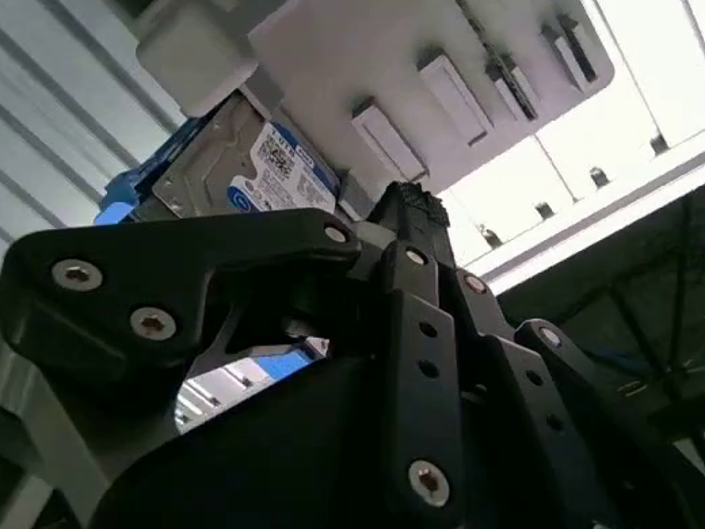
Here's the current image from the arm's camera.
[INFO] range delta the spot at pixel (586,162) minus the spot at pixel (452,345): 0.242 m
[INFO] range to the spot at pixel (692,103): 0.308 m
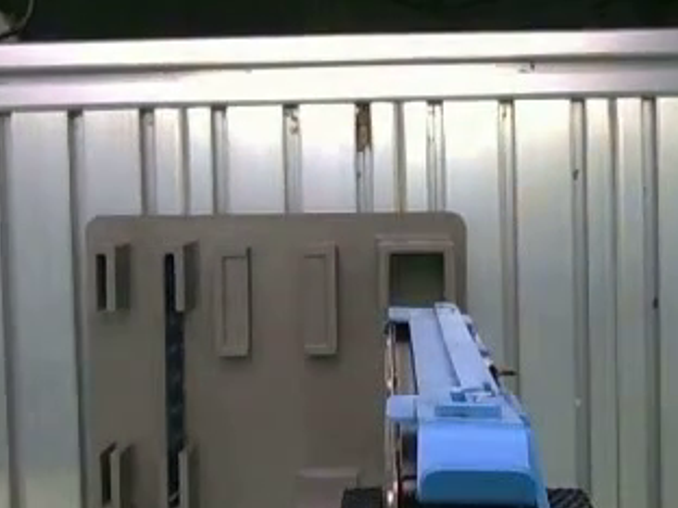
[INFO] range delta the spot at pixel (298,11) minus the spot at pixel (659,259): 0.833 m
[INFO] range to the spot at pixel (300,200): 0.484 m
